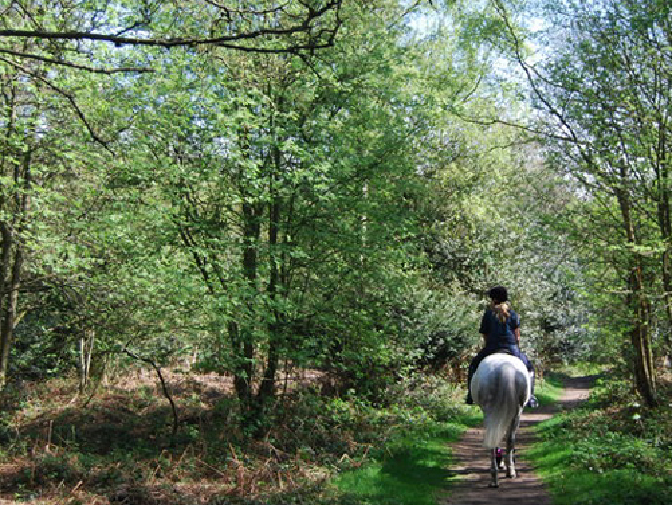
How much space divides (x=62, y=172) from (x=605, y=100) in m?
9.12

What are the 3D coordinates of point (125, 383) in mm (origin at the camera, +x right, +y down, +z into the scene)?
(-5792, 3605, 16772)

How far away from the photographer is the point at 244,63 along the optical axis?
1015cm

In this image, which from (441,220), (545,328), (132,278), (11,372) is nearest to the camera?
(132,278)

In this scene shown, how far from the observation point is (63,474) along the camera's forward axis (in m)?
8.39

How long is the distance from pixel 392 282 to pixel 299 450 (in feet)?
10.8

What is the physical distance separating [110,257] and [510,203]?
65.3ft

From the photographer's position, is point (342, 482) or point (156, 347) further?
point (156, 347)

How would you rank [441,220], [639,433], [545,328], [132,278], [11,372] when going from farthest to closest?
[545,328] > [441,220] > [11,372] > [639,433] > [132,278]

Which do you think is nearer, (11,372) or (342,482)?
(342,482)

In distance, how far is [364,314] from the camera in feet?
36.2

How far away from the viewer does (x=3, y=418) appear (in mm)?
12849

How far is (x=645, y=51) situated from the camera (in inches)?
378

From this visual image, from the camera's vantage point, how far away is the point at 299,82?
10209mm

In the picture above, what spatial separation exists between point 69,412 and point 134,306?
5806 mm

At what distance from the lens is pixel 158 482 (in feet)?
25.5

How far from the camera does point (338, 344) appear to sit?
1205cm

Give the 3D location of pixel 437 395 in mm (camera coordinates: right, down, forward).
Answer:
(2795, 3910, 16301)

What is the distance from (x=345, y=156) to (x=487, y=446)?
5.31 m

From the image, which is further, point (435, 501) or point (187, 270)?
point (187, 270)

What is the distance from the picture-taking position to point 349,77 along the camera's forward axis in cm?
1057

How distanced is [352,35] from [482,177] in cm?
1285

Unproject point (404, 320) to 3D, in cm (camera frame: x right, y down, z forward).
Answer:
(191, 188, 1661)
